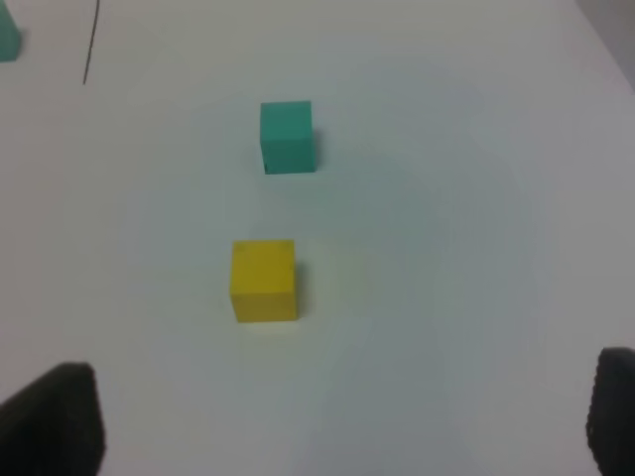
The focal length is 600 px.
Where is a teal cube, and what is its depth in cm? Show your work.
Pixel: (288, 148)
Edge pixels: (284, 103), (289, 173)
Apparent size = √((289 − 284)² + (173 − 103)²) = 70 px
True size ≈ 5.3 cm
Depth = focal length × true size ÷ apparent size = 600 × 5.3 ÷ 70 = 45.4 cm
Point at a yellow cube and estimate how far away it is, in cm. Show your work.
Pixel: (263, 265)
Edge pixels: (261, 241), (264, 321)
Apparent size = √((264 − 261)² + (321 − 241)²) = 80 px
True size ≈ 5.2 cm
Depth = focal length × true size ÷ apparent size = 600 × 5.2 ÷ 80 = 39.0 cm
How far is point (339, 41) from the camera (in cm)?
57.5
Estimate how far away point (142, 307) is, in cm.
39.8
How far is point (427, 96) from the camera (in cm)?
52.5
